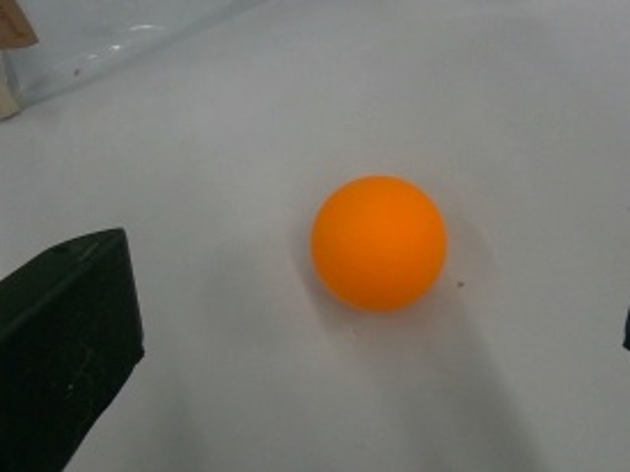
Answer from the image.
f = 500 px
Query: Which image half, right or left, should the arm drop a lid in so it shares a side with the brown tag located at (x=3, y=19)?
A. left
B. right
Result: A
Query: Would turning the camera to the left make the brown tag located at (x=3, y=19) drift toward the edge of the frame?
A. yes
B. no
Result: B
